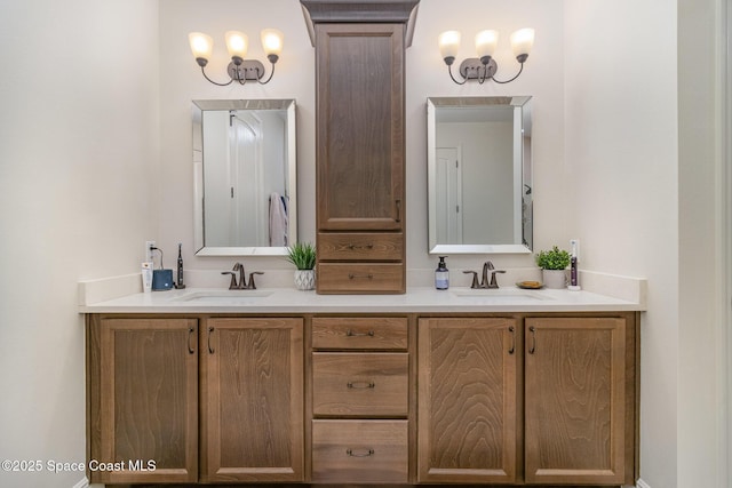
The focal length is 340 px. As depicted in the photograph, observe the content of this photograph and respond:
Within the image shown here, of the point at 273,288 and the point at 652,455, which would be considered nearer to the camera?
the point at 652,455

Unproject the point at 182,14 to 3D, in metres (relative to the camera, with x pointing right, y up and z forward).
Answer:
(-1.10, 1.38, 2.03)

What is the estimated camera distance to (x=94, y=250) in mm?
1536

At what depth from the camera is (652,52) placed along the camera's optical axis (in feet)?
4.42

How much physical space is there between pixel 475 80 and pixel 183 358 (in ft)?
6.90

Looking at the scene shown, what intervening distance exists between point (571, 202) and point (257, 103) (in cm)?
193

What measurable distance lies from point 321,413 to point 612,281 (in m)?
1.43

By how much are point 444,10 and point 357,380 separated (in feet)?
6.90

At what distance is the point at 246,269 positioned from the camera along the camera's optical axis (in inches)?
80.1

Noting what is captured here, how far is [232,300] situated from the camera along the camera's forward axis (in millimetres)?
1646

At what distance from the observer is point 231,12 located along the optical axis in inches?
79.6

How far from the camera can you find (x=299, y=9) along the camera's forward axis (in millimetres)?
2045

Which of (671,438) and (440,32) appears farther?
(440,32)

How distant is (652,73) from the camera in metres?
1.35

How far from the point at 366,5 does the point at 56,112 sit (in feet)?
4.64

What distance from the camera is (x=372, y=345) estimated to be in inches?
56.2

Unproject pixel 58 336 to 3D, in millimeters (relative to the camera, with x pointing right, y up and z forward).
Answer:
(-1215, -366, 1340)

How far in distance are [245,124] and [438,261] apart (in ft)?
4.63

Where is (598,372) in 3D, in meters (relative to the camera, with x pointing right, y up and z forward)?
(0.97, -0.53, 1.41)

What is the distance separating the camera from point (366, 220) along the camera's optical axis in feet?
5.59

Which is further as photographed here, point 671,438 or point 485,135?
point 485,135
